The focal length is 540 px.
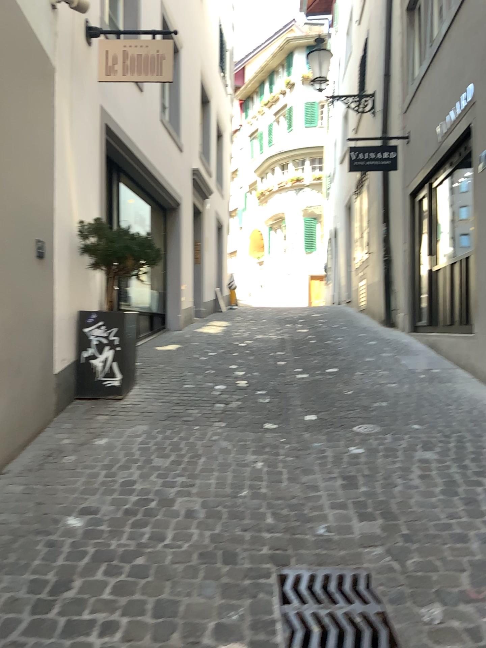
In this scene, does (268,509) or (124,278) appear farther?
(124,278)

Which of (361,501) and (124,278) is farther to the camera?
(124,278)

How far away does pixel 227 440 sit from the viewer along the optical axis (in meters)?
3.64

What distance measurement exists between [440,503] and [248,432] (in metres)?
1.48

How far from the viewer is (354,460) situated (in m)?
3.28

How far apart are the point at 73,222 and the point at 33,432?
1.92 metres

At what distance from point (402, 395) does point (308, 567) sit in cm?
277

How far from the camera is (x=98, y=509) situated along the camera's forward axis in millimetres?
2627

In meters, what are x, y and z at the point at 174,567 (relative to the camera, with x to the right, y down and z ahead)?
(-0.28, 0.98, 2.15)

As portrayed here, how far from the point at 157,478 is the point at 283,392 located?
2.15 metres

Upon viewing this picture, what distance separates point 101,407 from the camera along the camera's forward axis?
174 inches

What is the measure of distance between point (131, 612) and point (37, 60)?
11.3 feet

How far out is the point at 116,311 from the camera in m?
4.72

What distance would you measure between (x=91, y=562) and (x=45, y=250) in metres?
2.42

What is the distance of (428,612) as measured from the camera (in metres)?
1.89

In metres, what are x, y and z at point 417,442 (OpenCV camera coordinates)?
(1.13, 0.79, 3.52)

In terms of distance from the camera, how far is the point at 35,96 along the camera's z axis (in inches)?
144

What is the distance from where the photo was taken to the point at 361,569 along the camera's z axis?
2158 mm

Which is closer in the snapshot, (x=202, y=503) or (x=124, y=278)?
(x=202, y=503)

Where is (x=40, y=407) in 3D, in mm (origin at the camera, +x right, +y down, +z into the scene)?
(-1422, 597, 3771)

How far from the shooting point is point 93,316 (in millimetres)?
4668
